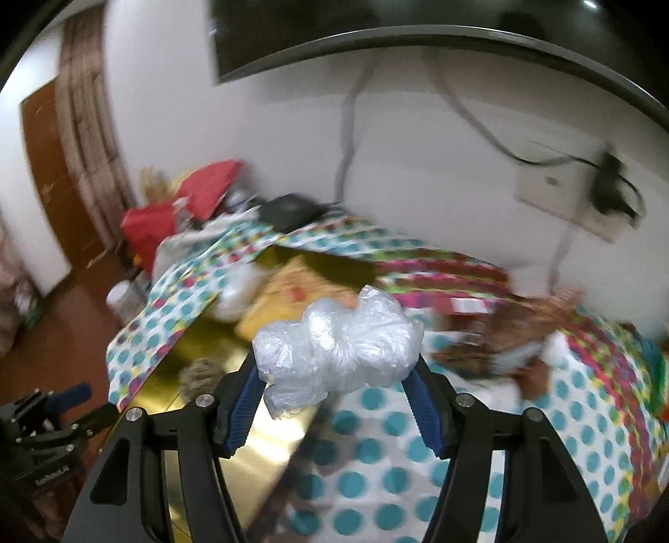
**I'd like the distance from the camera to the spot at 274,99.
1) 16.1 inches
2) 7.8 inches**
1

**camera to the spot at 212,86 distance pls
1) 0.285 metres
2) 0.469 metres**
2

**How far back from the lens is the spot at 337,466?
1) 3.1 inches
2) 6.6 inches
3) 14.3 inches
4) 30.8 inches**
2

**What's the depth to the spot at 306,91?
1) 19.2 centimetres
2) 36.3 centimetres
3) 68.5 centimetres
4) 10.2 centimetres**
2

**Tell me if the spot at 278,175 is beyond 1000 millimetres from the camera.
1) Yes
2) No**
2

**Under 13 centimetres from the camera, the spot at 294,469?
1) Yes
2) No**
2

